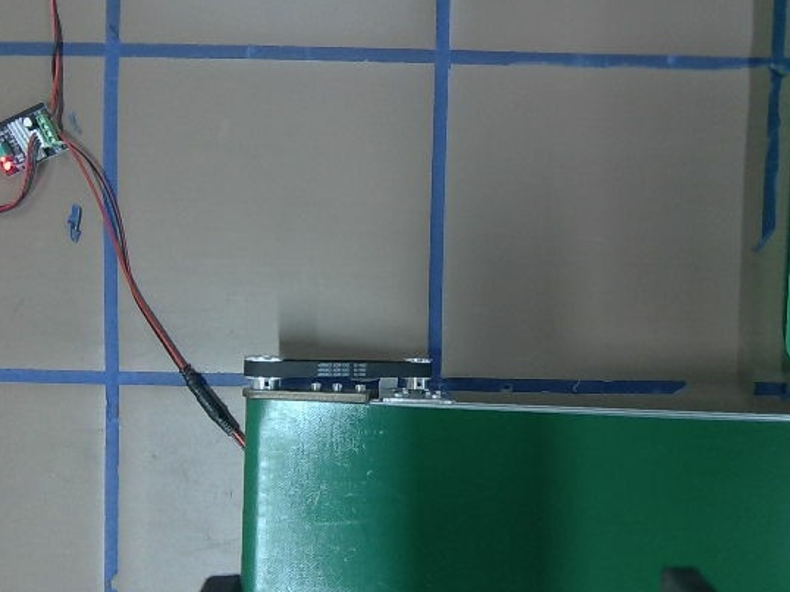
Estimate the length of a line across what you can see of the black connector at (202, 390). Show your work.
Real size ≈ 6.3 cm
Edges: (185, 367), (236, 435)
Size in the image = √((236 - 185)² + (435 - 367)²) = 85 px
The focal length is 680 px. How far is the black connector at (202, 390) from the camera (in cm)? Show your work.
Distance = focal length · real size / size in the image = 680 · 6.3 / 85 = 50.4 cm
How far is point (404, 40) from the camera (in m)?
0.494
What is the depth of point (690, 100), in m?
0.496
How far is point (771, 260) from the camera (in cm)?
50.2
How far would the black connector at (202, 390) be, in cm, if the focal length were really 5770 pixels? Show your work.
Distance = focal length · real size / size in the image = 5770 · 6.3 / 85 = 427.7 cm
